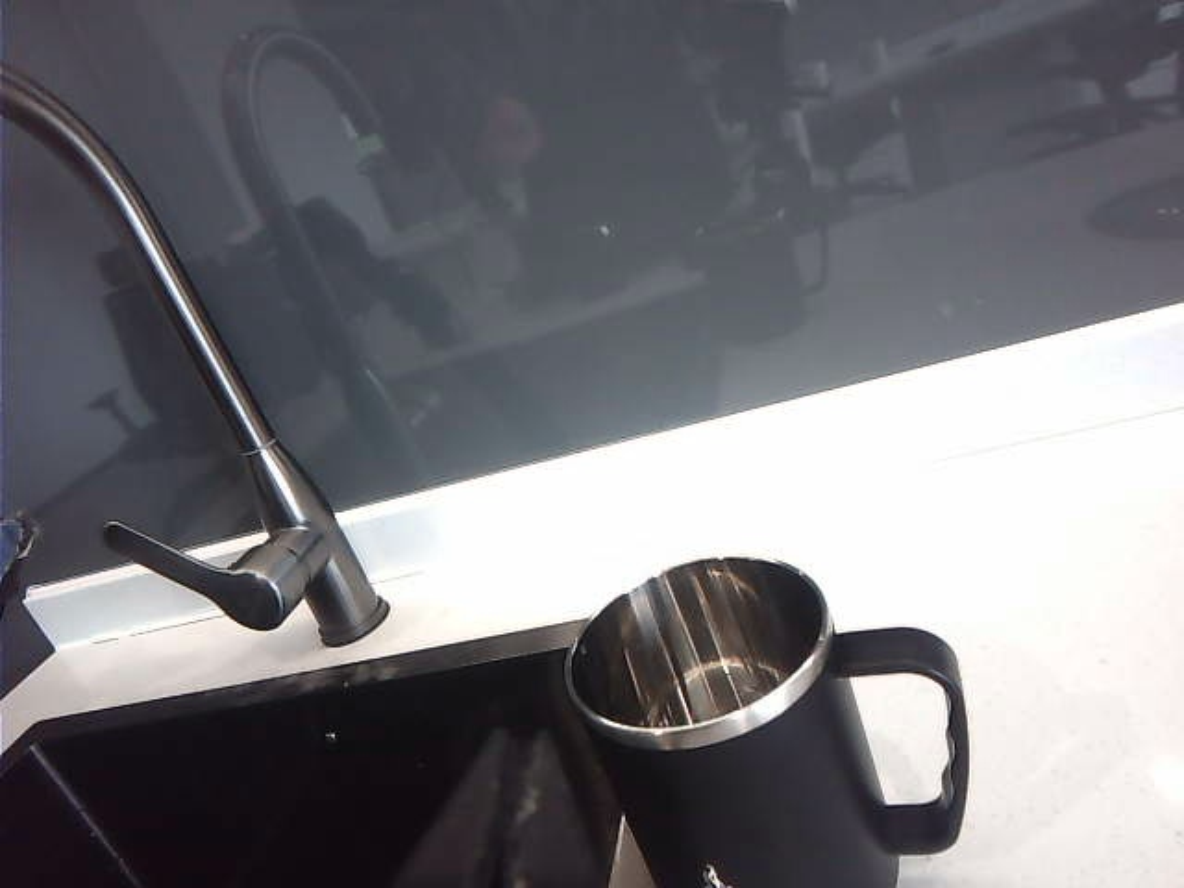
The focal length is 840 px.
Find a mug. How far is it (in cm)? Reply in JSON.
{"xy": [709, 685], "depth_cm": 29.8}
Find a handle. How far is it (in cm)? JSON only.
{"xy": [927, 827], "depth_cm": 26.7}
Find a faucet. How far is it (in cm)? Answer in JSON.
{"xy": [306, 559], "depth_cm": 53.1}
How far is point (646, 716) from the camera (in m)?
0.292
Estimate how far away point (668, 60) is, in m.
0.466
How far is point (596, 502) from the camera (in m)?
0.575
